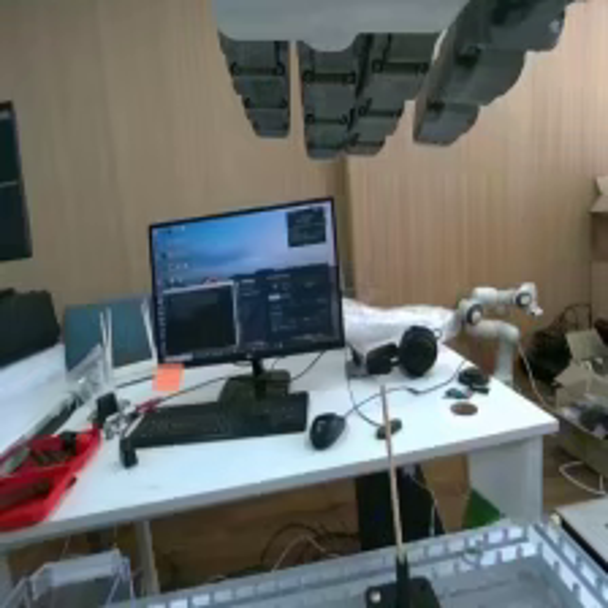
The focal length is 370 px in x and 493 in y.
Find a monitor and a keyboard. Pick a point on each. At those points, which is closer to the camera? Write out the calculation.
Monitor: at (248, 291), depth: about 103.2 cm
Keyboard: at (218, 419), depth: about 89.6 cm
Comparison: 89.6 < 103.2
Answer: keyboard
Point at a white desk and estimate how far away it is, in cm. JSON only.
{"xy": [204, 479], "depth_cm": 71.7}
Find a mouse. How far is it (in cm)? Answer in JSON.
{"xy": [327, 430], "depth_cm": 76.9}
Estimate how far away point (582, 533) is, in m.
0.42
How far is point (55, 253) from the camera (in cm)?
244.1
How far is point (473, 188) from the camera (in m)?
2.65
